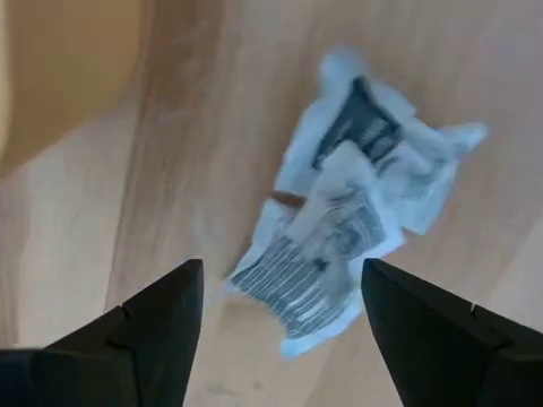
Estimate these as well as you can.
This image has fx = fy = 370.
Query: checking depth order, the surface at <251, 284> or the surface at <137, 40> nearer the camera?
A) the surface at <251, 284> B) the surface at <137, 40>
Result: B) the surface at <137, 40>
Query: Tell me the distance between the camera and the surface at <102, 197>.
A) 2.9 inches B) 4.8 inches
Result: B) 4.8 inches
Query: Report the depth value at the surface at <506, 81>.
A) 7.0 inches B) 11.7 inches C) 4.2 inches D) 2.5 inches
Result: C) 4.2 inches
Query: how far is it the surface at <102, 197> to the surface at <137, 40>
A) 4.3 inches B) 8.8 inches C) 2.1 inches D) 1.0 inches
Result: C) 2.1 inches
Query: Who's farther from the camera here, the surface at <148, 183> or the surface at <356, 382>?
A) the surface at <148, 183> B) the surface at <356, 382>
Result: B) the surface at <356, 382>
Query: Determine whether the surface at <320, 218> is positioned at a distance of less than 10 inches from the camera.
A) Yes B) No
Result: A) Yes
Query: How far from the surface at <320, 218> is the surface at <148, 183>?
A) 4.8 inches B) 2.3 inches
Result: B) 2.3 inches
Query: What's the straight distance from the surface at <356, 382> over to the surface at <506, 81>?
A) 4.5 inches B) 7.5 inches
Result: A) 4.5 inches
